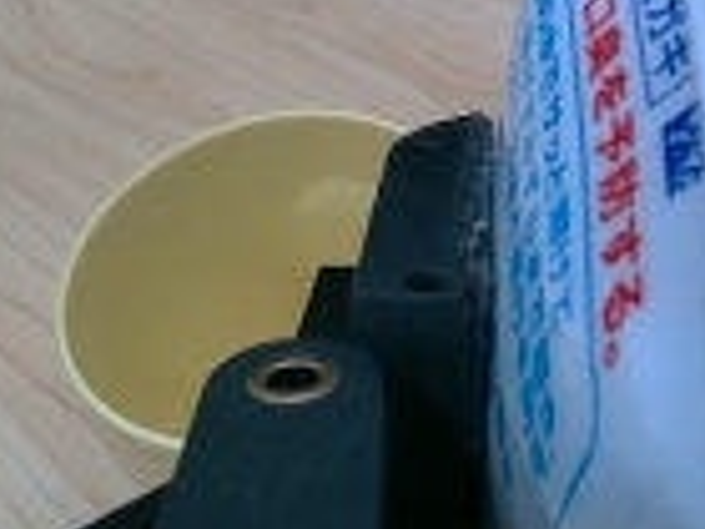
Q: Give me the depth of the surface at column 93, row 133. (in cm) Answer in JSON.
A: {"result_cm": 41.4}
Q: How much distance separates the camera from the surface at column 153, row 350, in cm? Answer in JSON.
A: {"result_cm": 25.6}
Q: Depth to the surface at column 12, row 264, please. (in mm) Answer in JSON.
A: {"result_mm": 382}
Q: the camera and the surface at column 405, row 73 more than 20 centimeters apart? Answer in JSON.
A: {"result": true}
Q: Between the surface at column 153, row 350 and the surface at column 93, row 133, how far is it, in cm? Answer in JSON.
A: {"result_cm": 17.9}
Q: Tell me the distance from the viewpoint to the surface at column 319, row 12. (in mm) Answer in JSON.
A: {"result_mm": 434}
